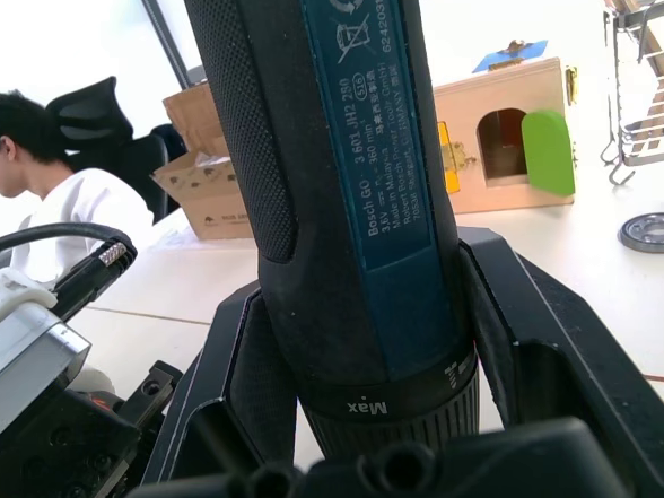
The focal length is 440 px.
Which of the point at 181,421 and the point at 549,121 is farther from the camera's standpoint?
the point at 549,121

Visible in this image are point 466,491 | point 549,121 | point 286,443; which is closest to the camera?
point 466,491

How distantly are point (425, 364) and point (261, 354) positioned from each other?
0.03m

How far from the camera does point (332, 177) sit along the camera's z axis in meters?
0.06

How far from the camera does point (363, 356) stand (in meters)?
0.07

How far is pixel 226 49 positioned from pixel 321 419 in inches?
2.65

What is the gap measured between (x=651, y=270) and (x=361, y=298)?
1.076 feet

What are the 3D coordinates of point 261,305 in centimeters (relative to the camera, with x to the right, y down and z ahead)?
(-1.3, 1.1, 8.4)

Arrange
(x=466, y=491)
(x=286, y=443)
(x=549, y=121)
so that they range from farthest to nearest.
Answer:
(x=549, y=121), (x=286, y=443), (x=466, y=491)

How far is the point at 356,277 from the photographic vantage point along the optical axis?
69 millimetres

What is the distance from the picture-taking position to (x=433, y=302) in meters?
0.07

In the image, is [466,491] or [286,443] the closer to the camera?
[466,491]

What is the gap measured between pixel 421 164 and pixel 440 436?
0.05 m

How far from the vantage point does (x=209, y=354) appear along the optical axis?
7.2 centimetres

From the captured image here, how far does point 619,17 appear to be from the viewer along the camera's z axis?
1.066 feet

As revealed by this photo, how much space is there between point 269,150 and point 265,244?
16mm

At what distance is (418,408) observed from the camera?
0.261ft

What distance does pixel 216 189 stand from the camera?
557mm

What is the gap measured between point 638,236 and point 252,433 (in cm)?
36.4

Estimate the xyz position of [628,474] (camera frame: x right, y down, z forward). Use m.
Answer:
(0.041, 0.032, 0.061)

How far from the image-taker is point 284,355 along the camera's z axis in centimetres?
8.4

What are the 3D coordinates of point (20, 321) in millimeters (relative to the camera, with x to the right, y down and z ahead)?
(-71, 16, 98)

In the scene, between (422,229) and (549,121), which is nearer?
(422,229)
